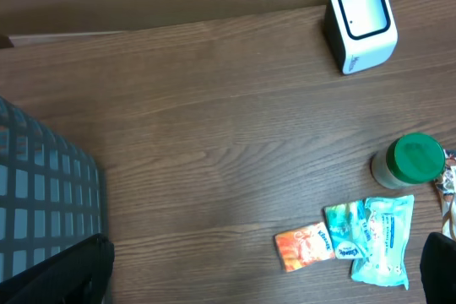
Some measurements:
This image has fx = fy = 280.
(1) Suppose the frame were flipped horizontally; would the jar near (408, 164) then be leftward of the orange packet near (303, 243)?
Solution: yes
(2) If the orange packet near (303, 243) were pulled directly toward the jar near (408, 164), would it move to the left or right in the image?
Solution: right
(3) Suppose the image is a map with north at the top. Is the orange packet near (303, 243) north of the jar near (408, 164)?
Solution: no
